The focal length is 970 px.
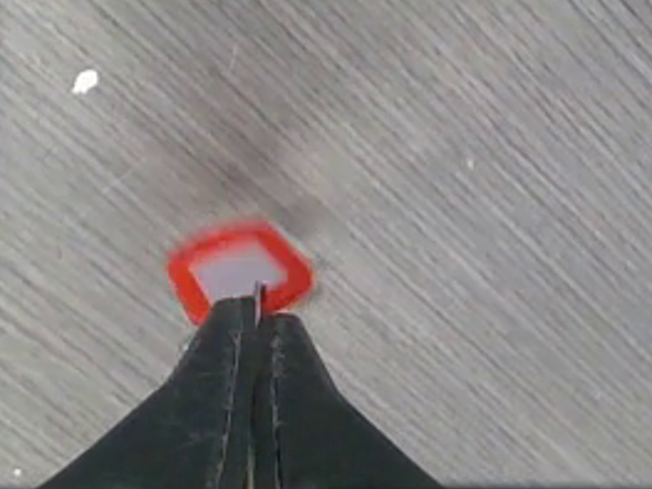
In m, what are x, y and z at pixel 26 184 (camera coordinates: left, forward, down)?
(0.062, 0.198, -0.012)

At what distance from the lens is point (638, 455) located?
0.816 ft

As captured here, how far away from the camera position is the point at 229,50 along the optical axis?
0.192 meters

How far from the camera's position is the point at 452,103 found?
0.203 meters

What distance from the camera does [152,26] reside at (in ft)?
0.616

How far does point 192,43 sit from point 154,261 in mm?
49

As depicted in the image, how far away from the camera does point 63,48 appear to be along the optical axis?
187 millimetres

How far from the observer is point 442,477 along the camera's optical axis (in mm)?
244

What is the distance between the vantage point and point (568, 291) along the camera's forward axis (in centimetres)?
22.6

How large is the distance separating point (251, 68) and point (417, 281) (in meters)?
0.062

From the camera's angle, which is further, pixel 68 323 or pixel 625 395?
pixel 625 395

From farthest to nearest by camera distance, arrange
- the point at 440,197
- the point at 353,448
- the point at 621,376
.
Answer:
1. the point at 621,376
2. the point at 440,197
3. the point at 353,448

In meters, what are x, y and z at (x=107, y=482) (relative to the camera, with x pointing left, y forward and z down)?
(0.018, 0.078, 0.019)

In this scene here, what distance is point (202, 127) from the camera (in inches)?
7.79

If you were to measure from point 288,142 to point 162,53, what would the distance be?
0.032m

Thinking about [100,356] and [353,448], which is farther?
[100,356]

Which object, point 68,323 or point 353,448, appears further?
point 68,323

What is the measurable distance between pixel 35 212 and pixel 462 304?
0.317 ft

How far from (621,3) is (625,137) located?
1.15 inches

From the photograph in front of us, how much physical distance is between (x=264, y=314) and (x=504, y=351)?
106 mm

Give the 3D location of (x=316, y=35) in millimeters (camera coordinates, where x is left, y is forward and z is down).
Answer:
(2, 193, -42)

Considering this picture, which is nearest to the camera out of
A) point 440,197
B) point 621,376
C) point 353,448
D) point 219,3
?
point 353,448

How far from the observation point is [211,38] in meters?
0.190
